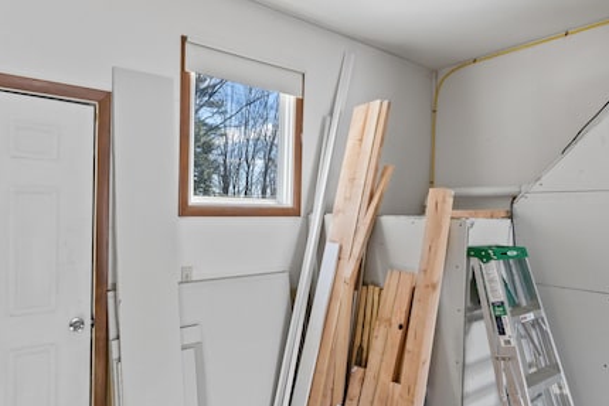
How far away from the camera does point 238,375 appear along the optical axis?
2238mm

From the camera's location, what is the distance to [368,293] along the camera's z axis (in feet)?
7.48

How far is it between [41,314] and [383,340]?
167 cm

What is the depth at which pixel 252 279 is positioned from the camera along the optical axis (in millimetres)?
2341

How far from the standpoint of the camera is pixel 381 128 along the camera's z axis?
236 centimetres

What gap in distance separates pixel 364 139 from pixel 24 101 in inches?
69.6

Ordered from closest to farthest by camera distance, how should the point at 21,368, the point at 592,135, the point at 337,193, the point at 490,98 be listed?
the point at 21,368, the point at 592,135, the point at 337,193, the point at 490,98

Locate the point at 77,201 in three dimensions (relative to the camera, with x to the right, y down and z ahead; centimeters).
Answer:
(-109, 0, 182)

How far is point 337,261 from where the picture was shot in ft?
7.67

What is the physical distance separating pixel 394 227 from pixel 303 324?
33.0 inches

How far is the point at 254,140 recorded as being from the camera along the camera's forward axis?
256 cm

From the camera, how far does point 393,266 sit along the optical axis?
87.5 inches

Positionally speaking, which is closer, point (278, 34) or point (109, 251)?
point (109, 251)

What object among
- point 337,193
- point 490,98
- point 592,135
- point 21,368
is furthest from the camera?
point 490,98

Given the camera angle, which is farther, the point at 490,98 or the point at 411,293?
the point at 490,98

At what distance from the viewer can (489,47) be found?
3076mm

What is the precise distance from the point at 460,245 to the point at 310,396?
1.18 metres

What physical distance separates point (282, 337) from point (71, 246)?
1.32 m

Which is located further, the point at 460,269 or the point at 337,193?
the point at 337,193

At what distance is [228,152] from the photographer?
245cm

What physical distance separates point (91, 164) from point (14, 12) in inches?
27.8

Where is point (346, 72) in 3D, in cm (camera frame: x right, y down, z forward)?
(27, -89, 285)

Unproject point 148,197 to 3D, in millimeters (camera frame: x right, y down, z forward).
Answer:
(-805, -26, 1979)
